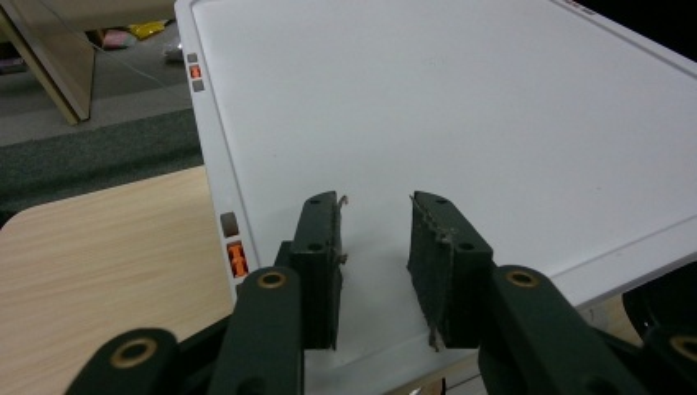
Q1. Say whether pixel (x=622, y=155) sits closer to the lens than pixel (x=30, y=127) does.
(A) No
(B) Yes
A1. (B)

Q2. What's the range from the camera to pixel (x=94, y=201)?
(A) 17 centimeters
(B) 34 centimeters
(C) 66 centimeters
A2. (B)

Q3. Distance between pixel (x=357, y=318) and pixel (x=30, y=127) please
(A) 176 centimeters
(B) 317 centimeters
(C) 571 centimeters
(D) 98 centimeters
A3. (A)

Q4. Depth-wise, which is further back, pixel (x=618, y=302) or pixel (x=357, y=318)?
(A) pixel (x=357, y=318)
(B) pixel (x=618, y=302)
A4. (B)

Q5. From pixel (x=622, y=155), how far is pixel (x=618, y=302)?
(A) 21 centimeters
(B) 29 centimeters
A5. (A)

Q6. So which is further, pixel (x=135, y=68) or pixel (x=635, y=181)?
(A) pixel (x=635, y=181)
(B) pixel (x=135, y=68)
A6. (B)

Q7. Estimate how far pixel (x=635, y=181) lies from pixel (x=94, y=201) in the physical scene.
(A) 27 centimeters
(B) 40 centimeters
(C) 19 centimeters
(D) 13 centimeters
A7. (B)

